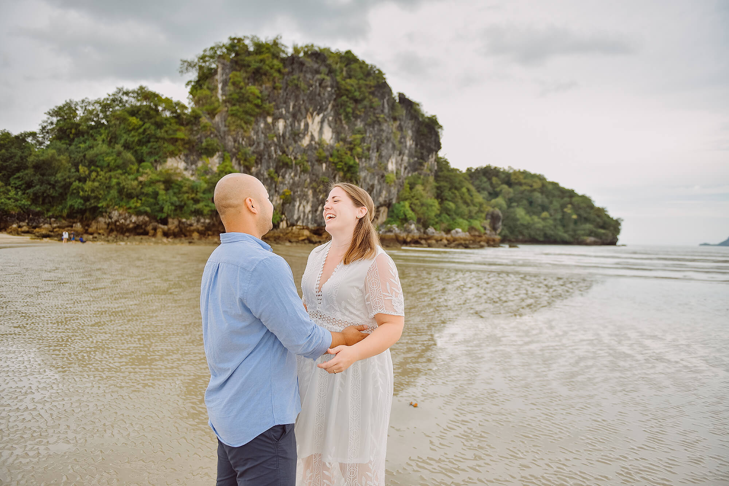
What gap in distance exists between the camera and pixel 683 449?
277 cm

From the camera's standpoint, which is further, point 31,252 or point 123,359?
point 31,252

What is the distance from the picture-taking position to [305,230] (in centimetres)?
3697

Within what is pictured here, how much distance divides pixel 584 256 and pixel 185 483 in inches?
1373

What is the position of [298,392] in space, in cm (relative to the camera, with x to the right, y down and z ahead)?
(-26, 58, 141)

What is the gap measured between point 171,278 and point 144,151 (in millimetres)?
29738

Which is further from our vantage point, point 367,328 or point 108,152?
point 108,152

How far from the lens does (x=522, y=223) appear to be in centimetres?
7662

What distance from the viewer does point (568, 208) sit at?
262ft

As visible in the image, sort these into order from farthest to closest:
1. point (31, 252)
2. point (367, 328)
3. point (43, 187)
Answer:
point (43, 187) → point (31, 252) → point (367, 328)

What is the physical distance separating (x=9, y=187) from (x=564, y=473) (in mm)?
40197

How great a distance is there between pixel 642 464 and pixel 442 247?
3936 centimetres

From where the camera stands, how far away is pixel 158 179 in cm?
3142

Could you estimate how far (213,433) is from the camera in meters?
2.71

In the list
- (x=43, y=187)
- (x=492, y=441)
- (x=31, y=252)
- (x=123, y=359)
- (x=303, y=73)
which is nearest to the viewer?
(x=492, y=441)

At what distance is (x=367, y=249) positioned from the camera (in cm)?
170

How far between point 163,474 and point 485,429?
7.63 feet

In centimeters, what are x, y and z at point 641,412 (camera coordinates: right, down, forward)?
(257, 157, 335)

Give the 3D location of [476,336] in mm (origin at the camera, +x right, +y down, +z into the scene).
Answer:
(1760, 1468, 5684)

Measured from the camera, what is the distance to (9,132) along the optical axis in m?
31.8

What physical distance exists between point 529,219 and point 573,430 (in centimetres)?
8128

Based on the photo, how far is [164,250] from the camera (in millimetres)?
19484

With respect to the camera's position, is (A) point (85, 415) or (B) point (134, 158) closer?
(A) point (85, 415)
